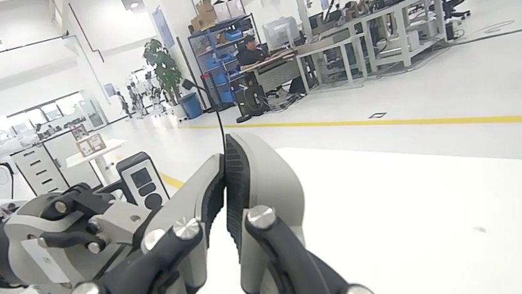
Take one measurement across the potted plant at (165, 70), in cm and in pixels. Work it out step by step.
Real size ≈ 118.4 cm
Edge pixels: (148, 41), (179, 94)
Size in pixels = √((179 - 148)² + (94 - 41)²) = 61 px
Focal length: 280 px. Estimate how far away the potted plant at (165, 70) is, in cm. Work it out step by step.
Depth = focal length × real size / size in pixels = 280 × 118.4 / 61 = 543.5 cm
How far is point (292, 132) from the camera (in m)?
2.994
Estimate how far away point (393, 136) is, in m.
2.113
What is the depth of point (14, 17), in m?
6.215
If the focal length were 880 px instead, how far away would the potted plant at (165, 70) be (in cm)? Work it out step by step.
Depth = focal length × real size / size in pixels = 880 × 118.4 / 61 = 1708.1 cm
